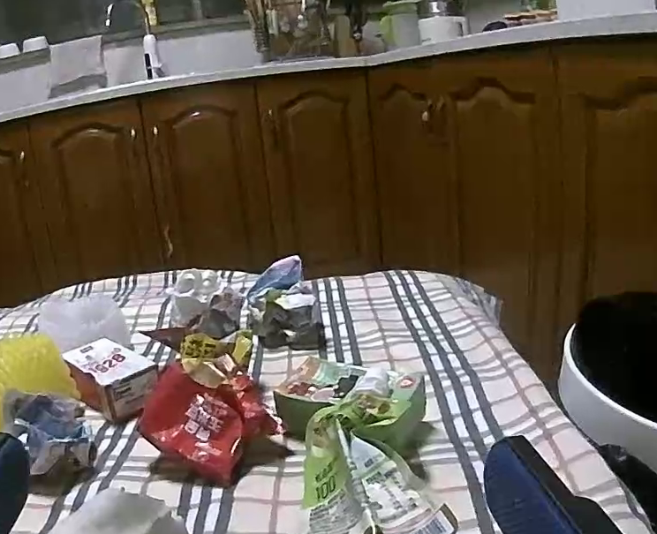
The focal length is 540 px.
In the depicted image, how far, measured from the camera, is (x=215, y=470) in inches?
10.96

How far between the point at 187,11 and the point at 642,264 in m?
1.899

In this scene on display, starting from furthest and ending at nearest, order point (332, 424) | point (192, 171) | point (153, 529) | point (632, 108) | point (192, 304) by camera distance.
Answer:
1. point (192, 171)
2. point (632, 108)
3. point (192, 304)
4. point (332, 424)
5. point (153, 529)

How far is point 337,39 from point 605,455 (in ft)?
6.421

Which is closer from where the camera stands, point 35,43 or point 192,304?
point 192,304

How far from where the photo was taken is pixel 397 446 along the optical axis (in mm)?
302

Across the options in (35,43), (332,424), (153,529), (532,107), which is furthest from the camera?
(35,43)

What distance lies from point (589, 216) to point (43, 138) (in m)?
1.441

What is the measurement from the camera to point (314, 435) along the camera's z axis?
0.972 ft

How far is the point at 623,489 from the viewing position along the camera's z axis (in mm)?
233

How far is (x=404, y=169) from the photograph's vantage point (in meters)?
1.520

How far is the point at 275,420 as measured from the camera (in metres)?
0.314

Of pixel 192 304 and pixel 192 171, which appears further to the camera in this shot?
pixel 192 171

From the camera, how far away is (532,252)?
3.351ft

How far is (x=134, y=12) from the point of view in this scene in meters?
1.842

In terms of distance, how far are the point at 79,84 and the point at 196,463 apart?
6.445 feet

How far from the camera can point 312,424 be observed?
30.3 cm

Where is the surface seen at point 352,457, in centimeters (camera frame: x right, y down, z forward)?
(1.3, 9.2, 25.3)

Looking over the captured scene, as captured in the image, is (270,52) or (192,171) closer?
(192,171)

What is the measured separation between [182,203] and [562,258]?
1113 mm

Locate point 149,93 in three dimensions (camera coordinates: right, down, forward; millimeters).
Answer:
(-517, -520, 1488)

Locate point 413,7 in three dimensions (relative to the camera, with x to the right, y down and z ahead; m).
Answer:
(0.313, -0.881, 1.695)

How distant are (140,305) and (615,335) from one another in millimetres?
459
